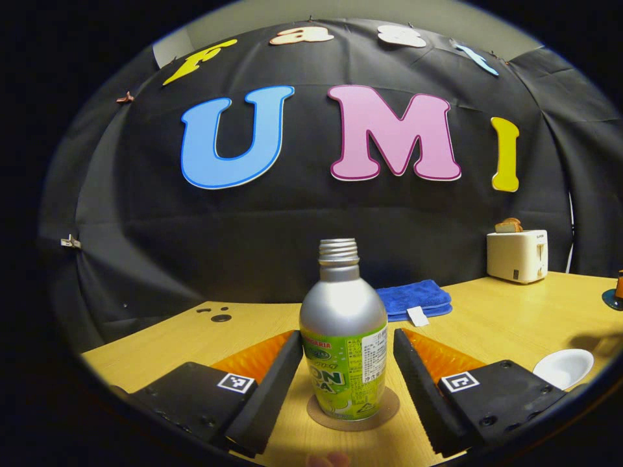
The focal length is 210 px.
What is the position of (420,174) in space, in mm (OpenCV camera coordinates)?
(276, -180, 466)

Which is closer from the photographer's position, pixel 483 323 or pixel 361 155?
pixel 483 323

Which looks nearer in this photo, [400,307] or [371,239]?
[400,307]

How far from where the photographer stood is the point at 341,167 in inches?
18.87

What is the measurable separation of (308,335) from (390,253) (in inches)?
17.42

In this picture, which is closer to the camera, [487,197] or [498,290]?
[498,290]

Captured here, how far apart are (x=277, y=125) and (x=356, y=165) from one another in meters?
0.247

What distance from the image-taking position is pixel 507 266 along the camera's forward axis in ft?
1.325

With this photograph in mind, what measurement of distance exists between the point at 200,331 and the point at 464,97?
1.092 metres

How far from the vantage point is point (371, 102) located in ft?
1.509

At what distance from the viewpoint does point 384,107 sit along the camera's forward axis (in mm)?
460

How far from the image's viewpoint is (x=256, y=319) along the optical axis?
1.381 feet

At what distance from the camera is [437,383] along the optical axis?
57 mm

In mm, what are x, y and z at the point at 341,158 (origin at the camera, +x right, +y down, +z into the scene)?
(68, -209, 475)

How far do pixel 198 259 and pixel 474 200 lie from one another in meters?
0.844

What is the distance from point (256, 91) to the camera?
0.474 meters

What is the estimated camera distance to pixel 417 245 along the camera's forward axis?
503 mm
